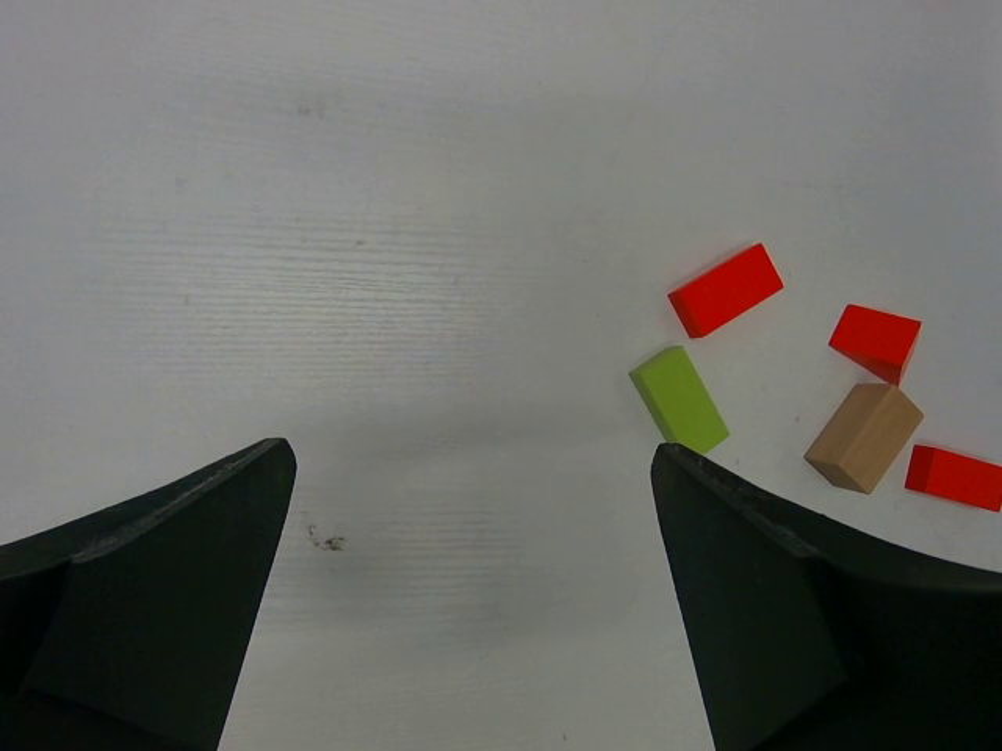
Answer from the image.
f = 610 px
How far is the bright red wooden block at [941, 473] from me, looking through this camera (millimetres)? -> 314 mm from the camera.
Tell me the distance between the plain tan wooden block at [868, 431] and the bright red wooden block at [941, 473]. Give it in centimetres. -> Straight line: 6.2 cm.
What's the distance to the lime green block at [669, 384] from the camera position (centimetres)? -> Maybe 28.1 cm.
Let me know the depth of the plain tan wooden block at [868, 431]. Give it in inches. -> I'd say 11.4 in.
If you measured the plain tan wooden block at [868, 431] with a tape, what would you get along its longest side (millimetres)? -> Probably 56 mm.
